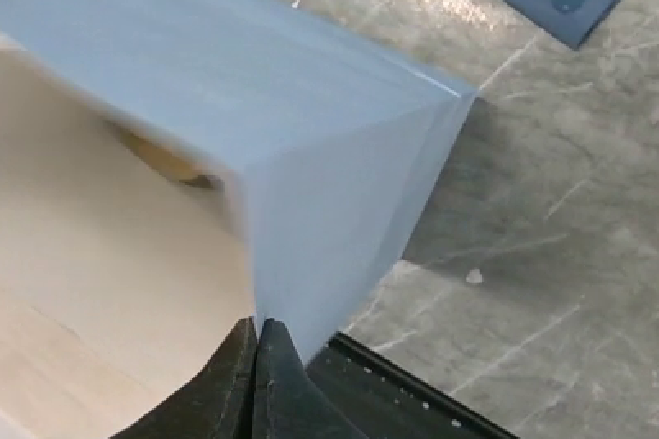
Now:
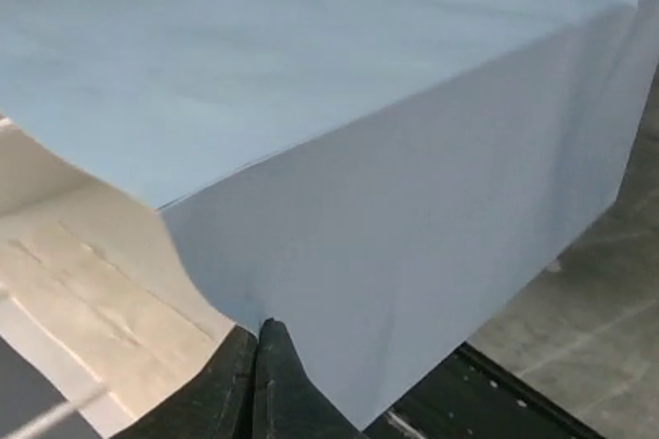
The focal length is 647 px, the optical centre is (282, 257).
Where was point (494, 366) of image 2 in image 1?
[424, 386]
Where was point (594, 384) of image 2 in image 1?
[526, 397]
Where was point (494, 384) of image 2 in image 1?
[426, 405]
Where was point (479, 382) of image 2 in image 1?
[411, 405]
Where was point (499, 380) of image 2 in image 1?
[431, 401]
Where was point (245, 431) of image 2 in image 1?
on the gripper
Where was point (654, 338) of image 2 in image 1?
[583, 344]
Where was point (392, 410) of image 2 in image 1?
out of view
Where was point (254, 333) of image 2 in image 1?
on the gripper
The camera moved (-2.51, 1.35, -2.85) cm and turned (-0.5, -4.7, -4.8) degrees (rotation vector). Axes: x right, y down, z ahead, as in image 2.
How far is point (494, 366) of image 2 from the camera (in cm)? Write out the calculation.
Same point in image 1: (424, 386)
Lens distortion: small
Without the rotation = (424, 386) rotated by (0.5, 4.7, 4.8) degrees = (469, 397)
Shift in y = 397 - 366 = 31 px
Pixels from centre = 397 - 257 = 140 px
Depth = (focal length * move down - pixels from centre * move ahead) / shift = (647 * 1.35 - 140 * (-2.85)) / 31 = (873.45 - (-399)) / 31 = 1272.45 / 31 = 41.0 cm
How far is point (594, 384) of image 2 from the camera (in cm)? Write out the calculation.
Same point in image 1: (526, 397)
Lens distortion: small
Without the rotation = (526, 397) rotated by (0.5, 4.7, 4.8) degrees = (575, 419)
Shift in y = 419 - 384 = 35 px
Pixels from centre = 419 - 257 = 162 px
Depth = (focal length * move down - pixels from centre * move ahead) / shift = (647 * 1.35 - 162 * (-2.85)) / 35 = (873.45 - (-461.7)) / 35 = 1335.15 / 35 = 38.1 cm
